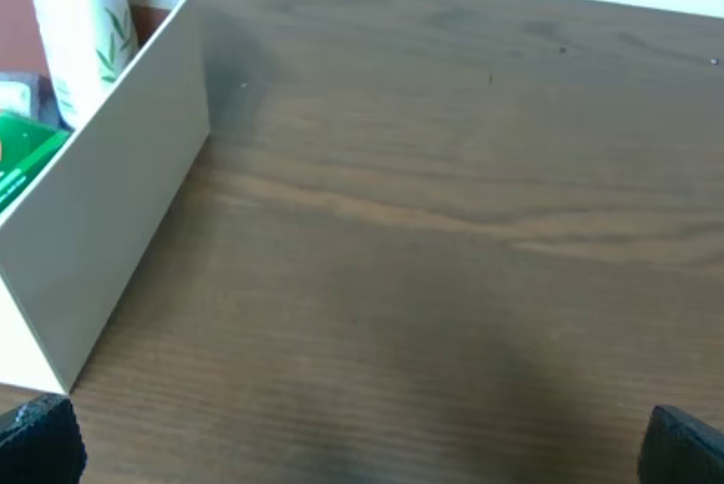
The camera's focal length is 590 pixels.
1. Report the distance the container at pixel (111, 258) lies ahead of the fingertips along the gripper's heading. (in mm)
Around 161 millimeters.
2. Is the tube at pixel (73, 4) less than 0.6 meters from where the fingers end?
Yes.
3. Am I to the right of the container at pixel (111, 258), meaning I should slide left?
Yes.
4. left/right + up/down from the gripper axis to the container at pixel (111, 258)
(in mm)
Left: 108 millimeters and down: 46 millimeters.
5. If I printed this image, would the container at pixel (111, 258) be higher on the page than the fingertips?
Yes.
